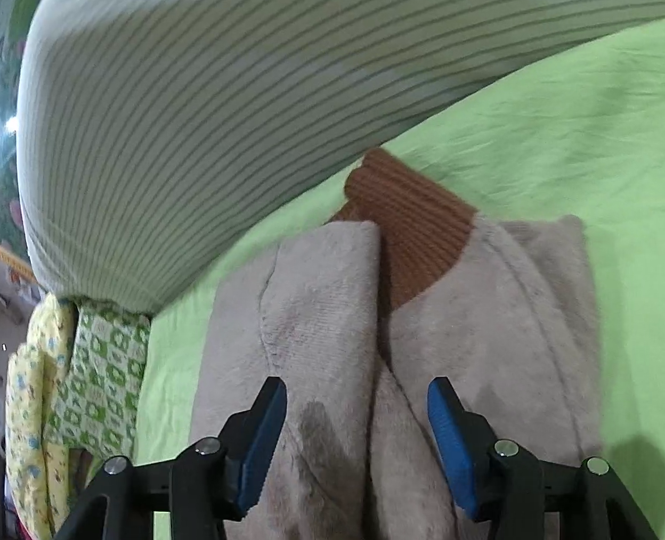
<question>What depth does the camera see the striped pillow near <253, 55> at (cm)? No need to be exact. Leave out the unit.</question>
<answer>18</answer>
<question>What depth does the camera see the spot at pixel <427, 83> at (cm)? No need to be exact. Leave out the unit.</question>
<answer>19</answer>
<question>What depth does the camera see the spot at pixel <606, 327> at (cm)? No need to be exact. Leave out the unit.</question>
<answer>11</answer>
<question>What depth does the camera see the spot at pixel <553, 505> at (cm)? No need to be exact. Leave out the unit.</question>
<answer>5</answer>
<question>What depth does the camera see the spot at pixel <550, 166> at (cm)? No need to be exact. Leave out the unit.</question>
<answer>15</answer>
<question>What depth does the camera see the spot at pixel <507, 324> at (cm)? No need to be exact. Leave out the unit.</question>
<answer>12</answer>
